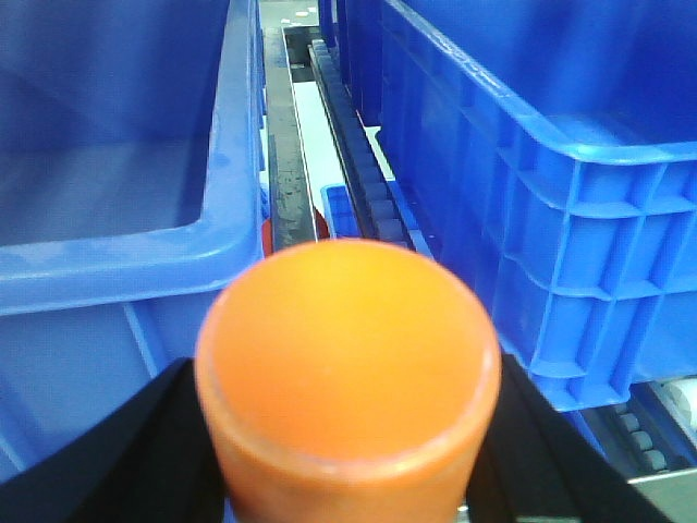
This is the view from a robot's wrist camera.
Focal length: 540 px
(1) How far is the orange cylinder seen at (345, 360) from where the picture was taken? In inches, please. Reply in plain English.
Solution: Somewhere near 3.1 inches.
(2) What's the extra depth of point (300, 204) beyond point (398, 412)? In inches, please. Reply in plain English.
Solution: Looks like 14.7 inches.
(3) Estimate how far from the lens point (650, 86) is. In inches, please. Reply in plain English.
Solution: Close to 23.2 inches.
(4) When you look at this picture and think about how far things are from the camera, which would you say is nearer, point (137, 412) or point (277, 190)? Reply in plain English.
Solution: Point (137, 412) sits closer.
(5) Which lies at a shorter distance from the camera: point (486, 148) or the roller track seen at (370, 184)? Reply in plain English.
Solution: Point (486, 148) is in front.
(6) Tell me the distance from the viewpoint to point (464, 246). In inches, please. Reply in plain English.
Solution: The depth is 14.0 inches.
